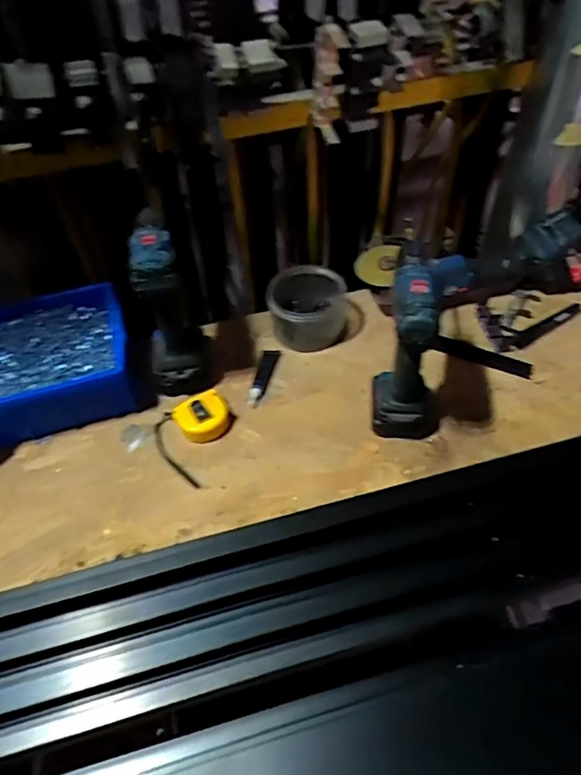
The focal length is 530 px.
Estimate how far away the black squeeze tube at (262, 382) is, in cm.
75.4
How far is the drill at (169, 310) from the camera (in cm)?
70.2
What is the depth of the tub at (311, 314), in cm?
80.2
